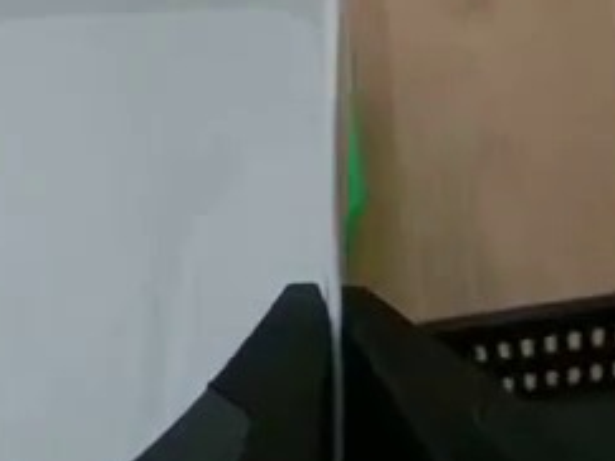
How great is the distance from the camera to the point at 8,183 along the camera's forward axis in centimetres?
19.5

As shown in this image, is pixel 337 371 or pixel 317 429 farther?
pixel 337 371

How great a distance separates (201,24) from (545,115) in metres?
0.184

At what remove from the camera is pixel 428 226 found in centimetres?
33.0

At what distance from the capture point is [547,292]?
0.307 m

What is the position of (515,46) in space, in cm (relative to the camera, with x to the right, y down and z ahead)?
(8.8, -7.9, 35.4)

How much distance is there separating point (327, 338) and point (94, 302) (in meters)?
0.109

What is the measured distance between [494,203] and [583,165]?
37 millimetres

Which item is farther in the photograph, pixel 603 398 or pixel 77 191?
pixel 603 398

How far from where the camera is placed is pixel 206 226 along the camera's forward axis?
0.620 ft

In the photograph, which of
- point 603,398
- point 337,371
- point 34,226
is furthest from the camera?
point 603,398

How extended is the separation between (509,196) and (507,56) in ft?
0.217

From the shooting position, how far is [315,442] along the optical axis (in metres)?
0.068

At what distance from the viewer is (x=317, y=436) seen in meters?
0.070

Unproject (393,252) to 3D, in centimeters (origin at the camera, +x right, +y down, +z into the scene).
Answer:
(3.3, 0.8, 32.9)

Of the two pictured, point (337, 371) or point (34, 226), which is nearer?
point (337, 371)

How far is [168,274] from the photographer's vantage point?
0.616 ft

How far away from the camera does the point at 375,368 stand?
0.276 ft

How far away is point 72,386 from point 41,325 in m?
0.016

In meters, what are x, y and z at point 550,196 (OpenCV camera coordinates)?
(0.093, -0.014, 0.322)

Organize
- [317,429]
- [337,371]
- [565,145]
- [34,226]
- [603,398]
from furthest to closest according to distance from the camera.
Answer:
[565,145] → [603,398] → [34,226] → [337,371] → [317,429]

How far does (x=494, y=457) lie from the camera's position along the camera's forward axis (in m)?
0.065

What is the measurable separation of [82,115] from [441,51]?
0.677ft
